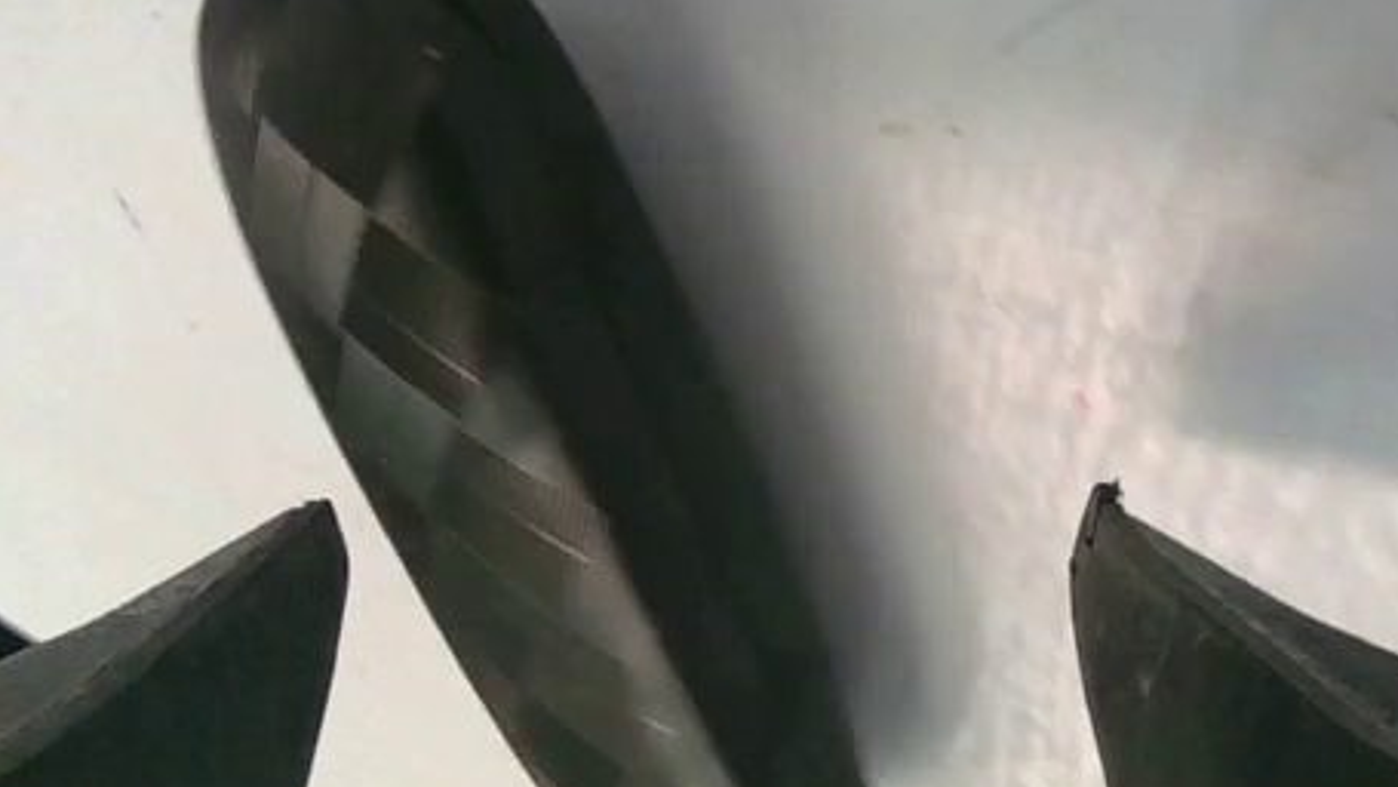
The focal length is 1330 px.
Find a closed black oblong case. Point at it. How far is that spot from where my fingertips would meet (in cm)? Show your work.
Where the fingertips would meet: at (703, 535), depth ~ 14.9 cm
Closed black oblong case: at (526, 431), depth ~ 15.4 cm
Forward = object depth - fingertip depth = 15.4 - 14.9 = 0.5 cm
Right of the fingertips ~ -2.1 cm
Down from the fingertips ~ -1.1 cm
Total distance = sqrt(forward**2 + right**2 + down**2) = sqrt(0.5**2 + (-2.1)**2 + (-1.1)**2) = 2.4 cm
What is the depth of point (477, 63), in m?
0.143
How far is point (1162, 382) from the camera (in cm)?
15.6
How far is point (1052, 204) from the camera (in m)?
0.154
